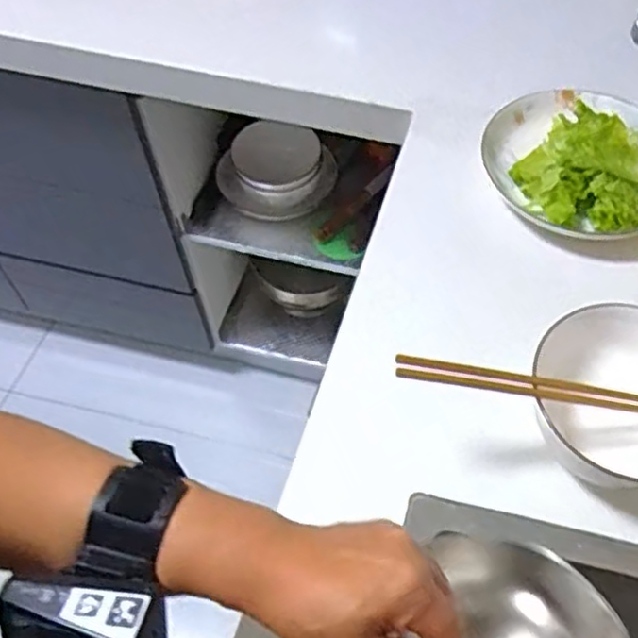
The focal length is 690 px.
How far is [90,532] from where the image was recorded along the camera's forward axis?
1.075ft

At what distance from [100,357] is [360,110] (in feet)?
3.058

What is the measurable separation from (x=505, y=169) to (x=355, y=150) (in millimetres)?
444

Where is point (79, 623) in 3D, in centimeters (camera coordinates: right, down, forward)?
(-9.9, 12.7, 29.5)

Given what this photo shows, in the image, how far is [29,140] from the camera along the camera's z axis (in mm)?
1036

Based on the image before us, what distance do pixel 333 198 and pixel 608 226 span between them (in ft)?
1.873

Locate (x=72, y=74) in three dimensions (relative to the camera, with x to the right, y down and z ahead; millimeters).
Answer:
(-282, -283, 852)

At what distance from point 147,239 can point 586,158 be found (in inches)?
29.35

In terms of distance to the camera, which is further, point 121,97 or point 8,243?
point 8,243

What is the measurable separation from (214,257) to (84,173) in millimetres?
234

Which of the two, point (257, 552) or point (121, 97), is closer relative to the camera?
point (257, 552)

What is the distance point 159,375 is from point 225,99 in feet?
2.565

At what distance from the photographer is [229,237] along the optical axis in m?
1.124

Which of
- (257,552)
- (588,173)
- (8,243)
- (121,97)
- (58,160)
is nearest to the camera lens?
(257,552)

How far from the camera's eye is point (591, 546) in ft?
1.520

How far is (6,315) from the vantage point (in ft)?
4.960

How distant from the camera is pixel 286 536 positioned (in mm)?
332

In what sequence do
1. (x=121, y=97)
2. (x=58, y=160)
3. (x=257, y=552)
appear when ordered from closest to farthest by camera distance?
(x=257, y=552)
(x=121, y=97)
(x=58, y=160)

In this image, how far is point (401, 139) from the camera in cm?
75.2

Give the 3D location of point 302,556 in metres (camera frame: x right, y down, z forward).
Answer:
(-0.007, 0.113, 0.324)

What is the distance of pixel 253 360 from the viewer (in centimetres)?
137.9

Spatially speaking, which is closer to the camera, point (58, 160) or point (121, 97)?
point (121, 97)

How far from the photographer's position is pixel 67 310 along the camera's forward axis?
142.5 cm
